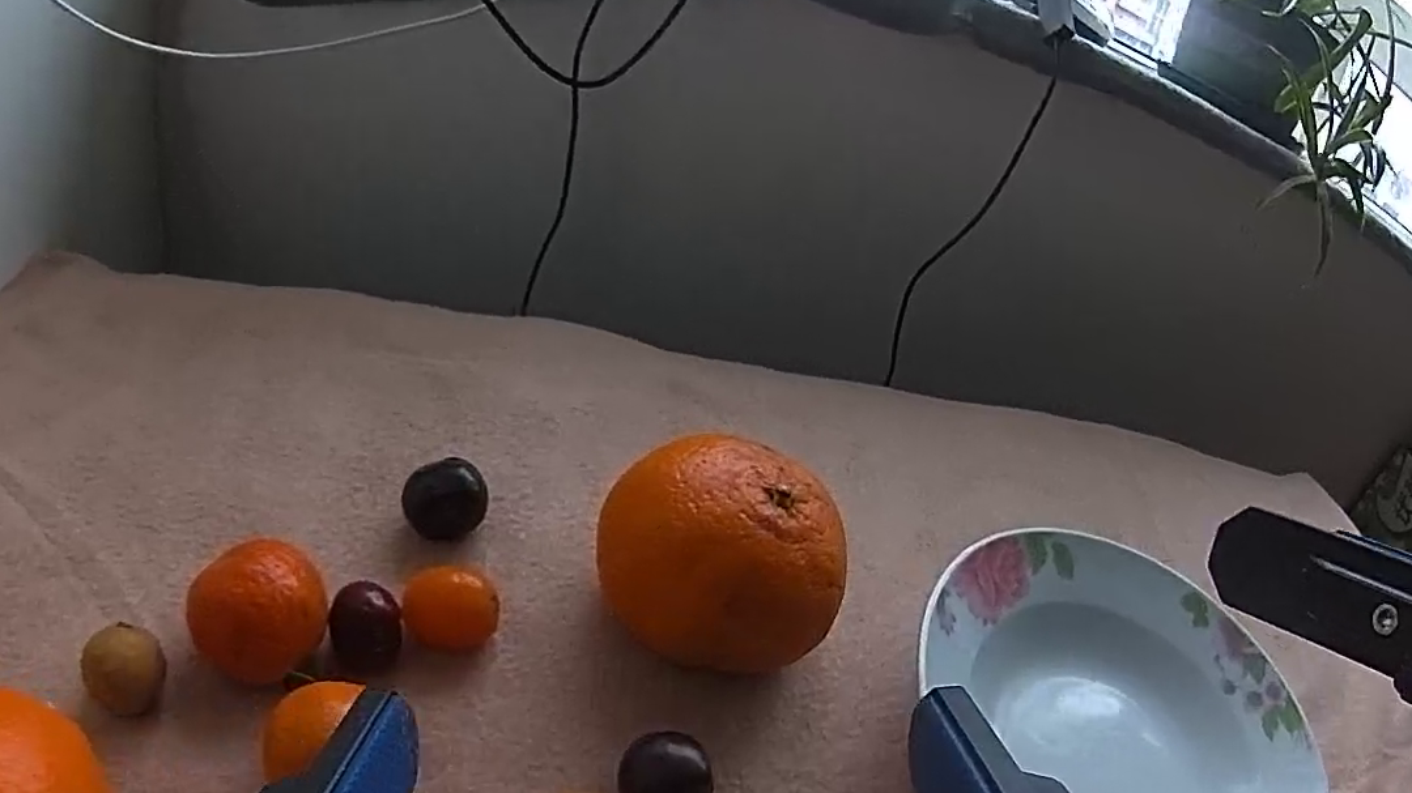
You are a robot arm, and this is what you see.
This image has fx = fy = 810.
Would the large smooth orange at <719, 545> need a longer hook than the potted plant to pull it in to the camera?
no

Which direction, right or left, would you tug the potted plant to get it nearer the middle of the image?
left

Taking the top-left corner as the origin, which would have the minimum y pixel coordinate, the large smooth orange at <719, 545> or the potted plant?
the potted plant

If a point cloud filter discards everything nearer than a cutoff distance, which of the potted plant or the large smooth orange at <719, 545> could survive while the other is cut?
the potted plant

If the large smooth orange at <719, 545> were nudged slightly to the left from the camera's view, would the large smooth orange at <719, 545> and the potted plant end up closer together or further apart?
further apart

